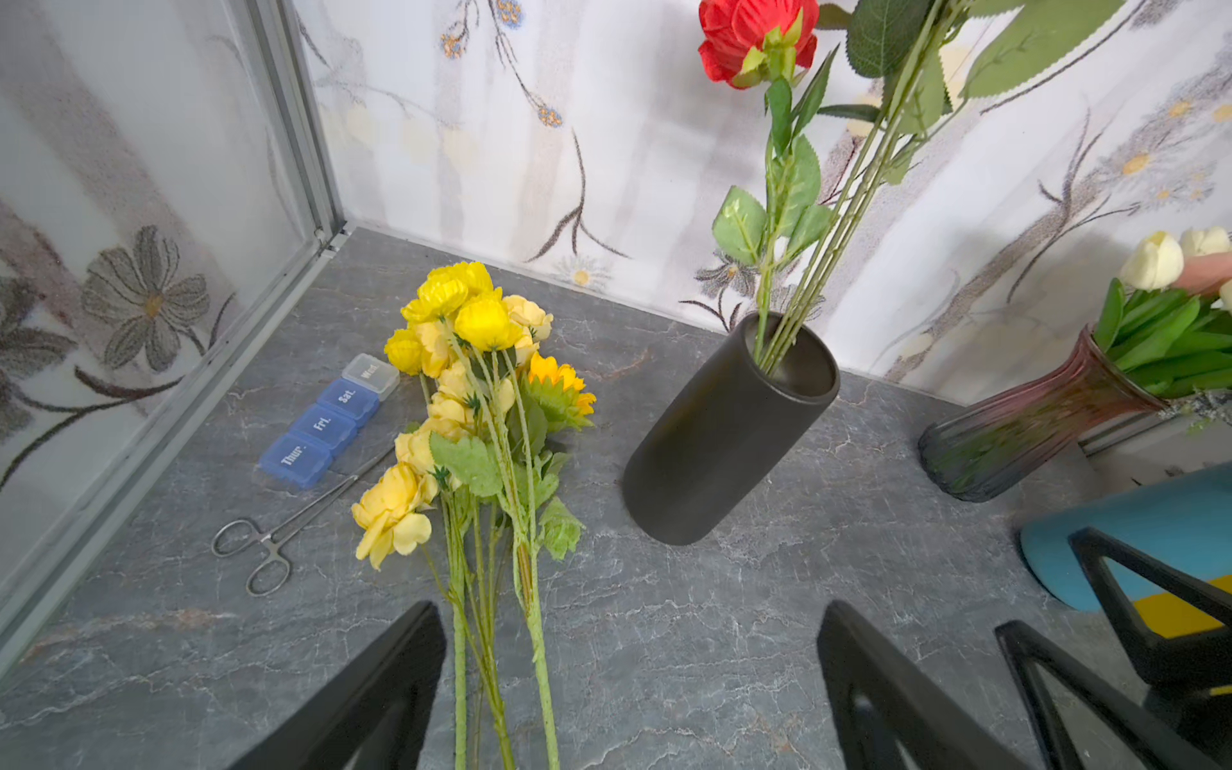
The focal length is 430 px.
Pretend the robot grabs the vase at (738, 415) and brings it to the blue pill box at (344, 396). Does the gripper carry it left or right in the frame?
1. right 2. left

2

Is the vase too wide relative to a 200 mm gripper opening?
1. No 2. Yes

1

